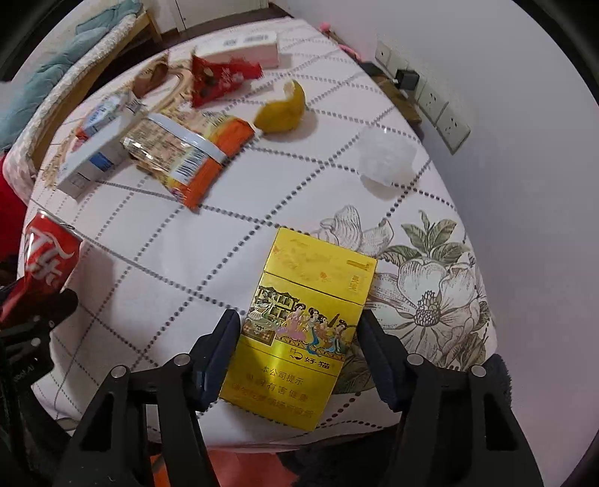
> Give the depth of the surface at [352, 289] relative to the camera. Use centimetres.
10.7 centimetres
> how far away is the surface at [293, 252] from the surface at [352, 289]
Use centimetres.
3.4 centimetres
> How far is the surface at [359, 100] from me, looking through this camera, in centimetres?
17.0 centimetres
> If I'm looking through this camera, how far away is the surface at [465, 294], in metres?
0.121 metres
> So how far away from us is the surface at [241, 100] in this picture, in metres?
0.175 metres
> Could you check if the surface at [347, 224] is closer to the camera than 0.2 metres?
yes
